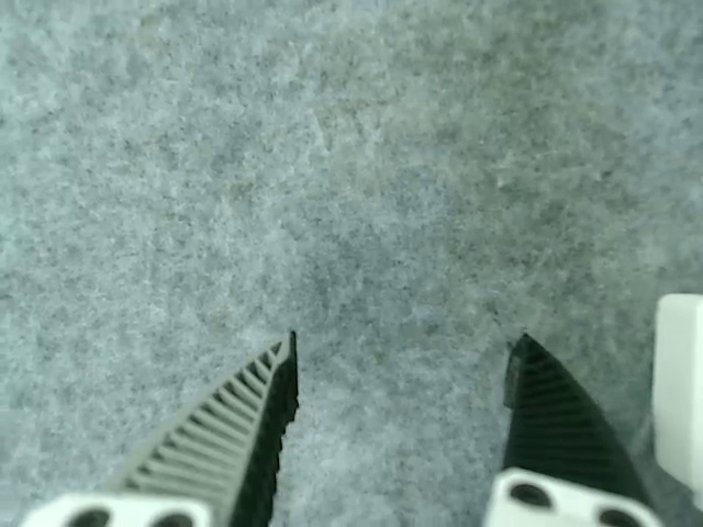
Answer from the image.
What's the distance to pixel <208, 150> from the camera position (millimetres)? 140 mm
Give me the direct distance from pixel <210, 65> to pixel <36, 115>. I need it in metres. 0.051 m
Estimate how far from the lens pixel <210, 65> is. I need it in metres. 0.138 m
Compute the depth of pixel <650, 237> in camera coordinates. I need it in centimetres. 13.9 cm
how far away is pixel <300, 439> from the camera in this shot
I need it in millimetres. 144 mm
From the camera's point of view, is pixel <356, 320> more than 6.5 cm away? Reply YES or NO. YES
